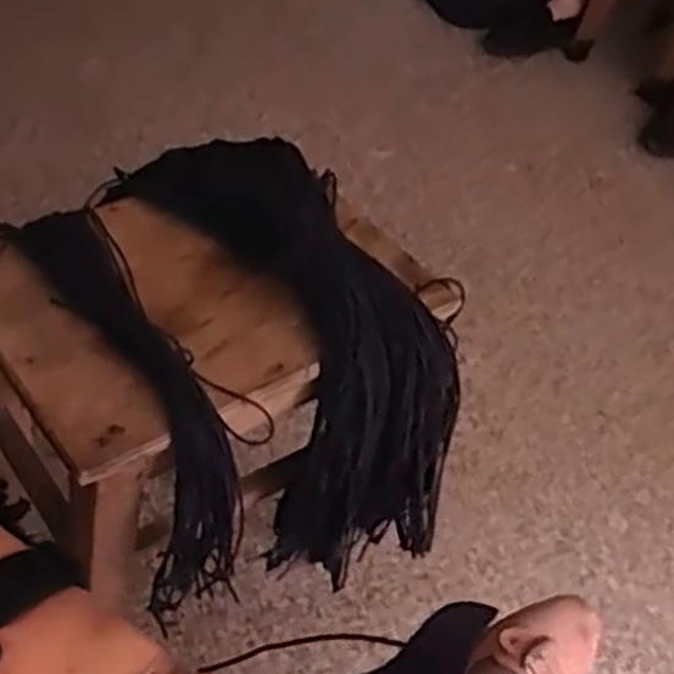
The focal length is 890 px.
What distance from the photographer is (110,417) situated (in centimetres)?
55.4

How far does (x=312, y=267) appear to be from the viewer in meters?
0.653

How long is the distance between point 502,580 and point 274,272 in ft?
1.735

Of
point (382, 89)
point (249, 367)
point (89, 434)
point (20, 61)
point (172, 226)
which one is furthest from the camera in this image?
point (382, 89)

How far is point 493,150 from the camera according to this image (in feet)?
5.032

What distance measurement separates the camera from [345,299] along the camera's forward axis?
0.640 meters

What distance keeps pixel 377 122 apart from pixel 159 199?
0.810m

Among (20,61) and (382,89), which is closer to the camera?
(20,61)

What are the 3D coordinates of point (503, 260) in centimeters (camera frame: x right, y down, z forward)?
(23.7, -11.0, 138.8)

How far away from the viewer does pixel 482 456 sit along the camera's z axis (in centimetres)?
110.5

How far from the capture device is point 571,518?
42.26 inches

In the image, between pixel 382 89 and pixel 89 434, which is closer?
pixel 89 434

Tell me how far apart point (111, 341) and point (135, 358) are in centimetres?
2.6

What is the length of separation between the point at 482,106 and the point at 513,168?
150 mm

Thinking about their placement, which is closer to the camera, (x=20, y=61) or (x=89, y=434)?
(x=89, y=434)

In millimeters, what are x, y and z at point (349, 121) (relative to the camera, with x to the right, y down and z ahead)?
(11, -334, 1440)

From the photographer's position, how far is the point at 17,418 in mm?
707

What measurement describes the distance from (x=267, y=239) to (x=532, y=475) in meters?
0.572

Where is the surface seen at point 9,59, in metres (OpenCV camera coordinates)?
(-0.504, -0.426, 1.329)

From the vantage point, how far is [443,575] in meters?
1.003

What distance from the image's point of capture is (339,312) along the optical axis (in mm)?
638

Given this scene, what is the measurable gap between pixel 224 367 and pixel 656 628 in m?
0.648

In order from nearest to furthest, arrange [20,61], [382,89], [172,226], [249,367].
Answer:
[249,367] < [172,226] < [20,61] < [382,89]
